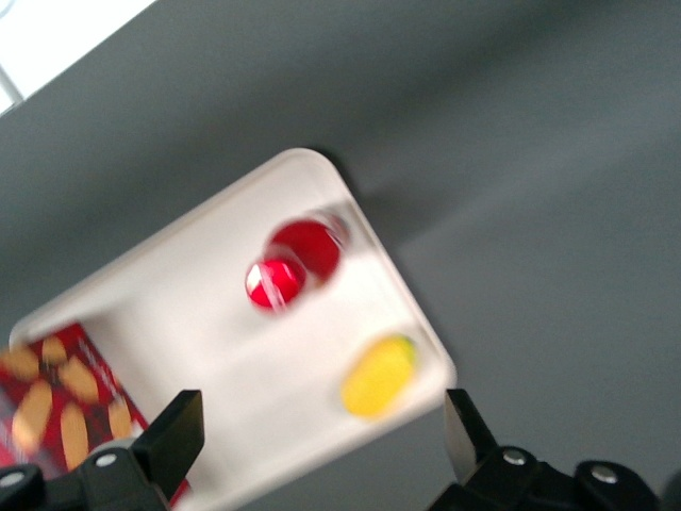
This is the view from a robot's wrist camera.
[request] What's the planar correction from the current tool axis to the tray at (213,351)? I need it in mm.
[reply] 120 mm to the left; 71 mm down
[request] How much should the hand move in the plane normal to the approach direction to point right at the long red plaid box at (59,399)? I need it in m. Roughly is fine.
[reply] 0.23 m to the left; 0.09 m down
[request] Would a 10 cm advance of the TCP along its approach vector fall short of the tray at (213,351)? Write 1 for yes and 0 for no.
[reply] 1
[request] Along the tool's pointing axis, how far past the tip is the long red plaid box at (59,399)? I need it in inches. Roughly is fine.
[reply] ~7 in
